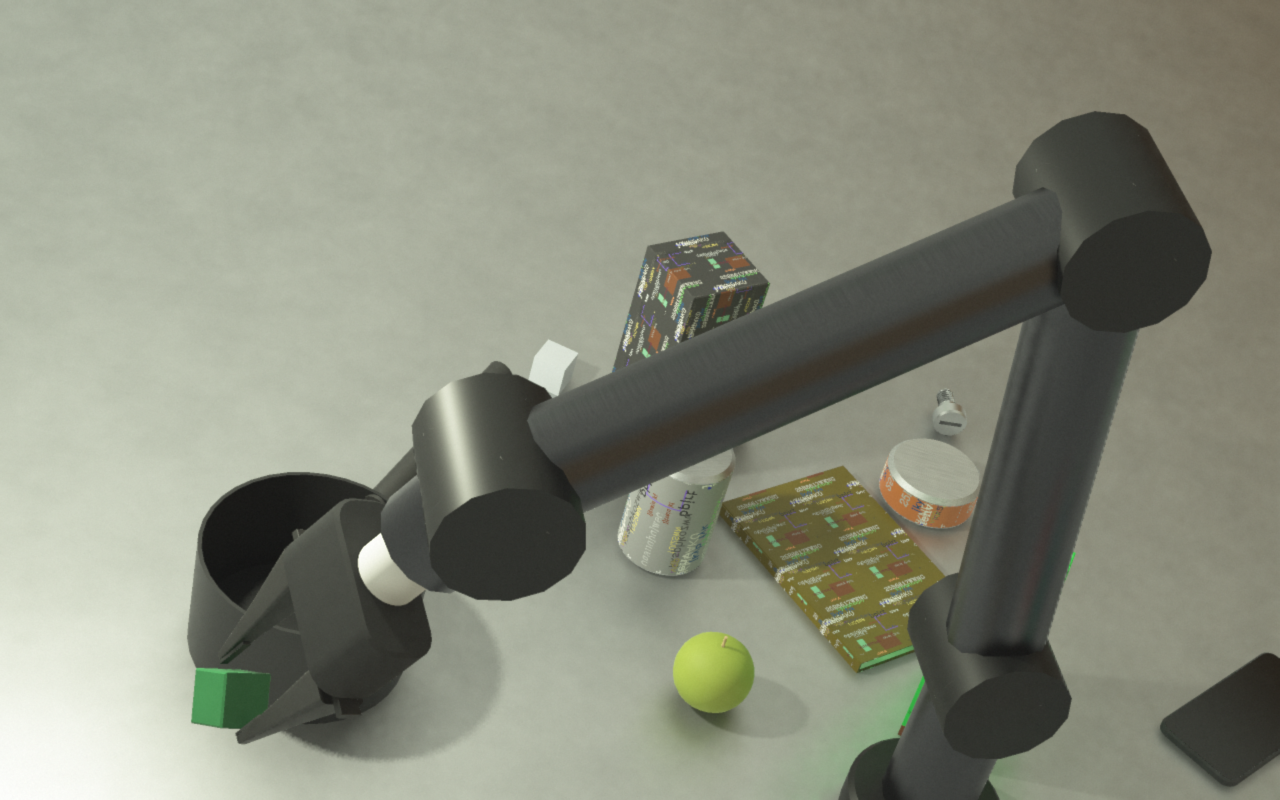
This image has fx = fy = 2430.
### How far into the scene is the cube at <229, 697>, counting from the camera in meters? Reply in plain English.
Roughly 1.6 m from the viewpoint.

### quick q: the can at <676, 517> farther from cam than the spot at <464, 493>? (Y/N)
Y

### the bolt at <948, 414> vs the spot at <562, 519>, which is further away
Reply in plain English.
The bolt at <948, 414>, it's more distant.

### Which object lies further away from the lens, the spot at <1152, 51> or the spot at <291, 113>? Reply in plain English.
I think the spot at <1152, 51>.

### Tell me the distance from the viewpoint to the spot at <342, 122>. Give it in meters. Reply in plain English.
Somewhere near 2.4 m.

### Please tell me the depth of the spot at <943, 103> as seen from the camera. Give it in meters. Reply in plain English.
Estimated at 2.6 m.

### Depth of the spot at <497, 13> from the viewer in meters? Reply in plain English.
Estimated at 2.6 m.

